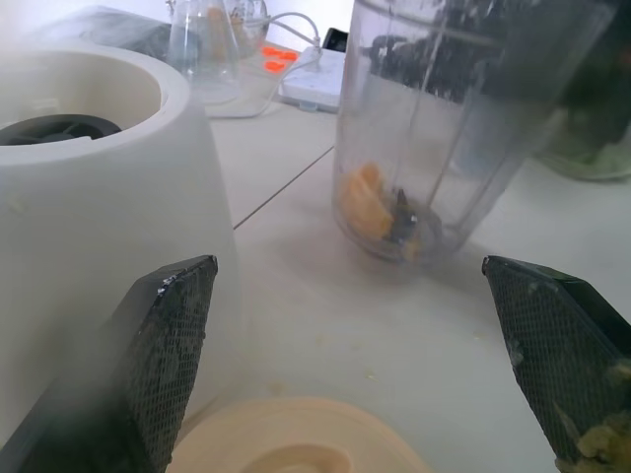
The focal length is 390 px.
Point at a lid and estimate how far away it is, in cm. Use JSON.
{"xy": [303, 434], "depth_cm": 17.8}
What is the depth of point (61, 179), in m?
0.105
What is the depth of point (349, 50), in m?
0.194
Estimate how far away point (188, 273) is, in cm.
8.3
